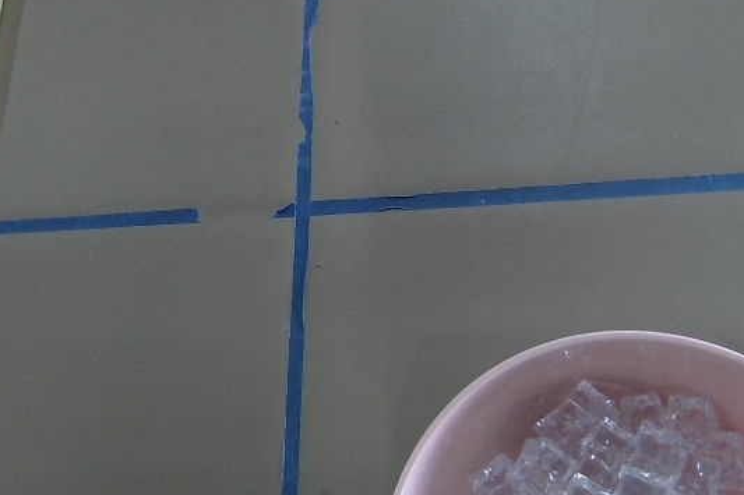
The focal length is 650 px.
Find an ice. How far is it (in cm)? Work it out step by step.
Position in the image: (640, 409)
Edges: (622, 415), (663, 409)
Apparent span = √((663 - 622)² + (415 - 409)²) = 41 px
Physical span ≈ 1.9 cm
Depth = focal length · physical span / apparent span = 650 · 1.9 / 41 = 30.1 cm
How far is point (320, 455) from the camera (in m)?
0.375
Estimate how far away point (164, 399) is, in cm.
40.2
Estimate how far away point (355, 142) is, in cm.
41.8
